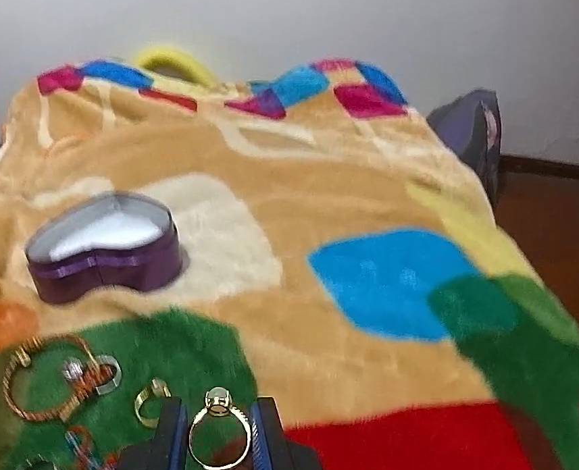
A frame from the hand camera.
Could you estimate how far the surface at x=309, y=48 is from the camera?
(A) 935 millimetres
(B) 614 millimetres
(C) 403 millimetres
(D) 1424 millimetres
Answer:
(D)
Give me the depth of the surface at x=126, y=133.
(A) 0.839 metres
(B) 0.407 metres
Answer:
(B)
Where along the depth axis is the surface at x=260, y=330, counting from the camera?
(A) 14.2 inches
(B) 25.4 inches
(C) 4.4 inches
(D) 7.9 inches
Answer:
(D)
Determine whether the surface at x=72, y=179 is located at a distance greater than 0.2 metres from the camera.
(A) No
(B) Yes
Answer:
(B)
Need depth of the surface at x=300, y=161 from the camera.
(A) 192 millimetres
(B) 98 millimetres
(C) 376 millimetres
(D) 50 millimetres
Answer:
(C)
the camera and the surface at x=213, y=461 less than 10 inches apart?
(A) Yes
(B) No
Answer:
(A)
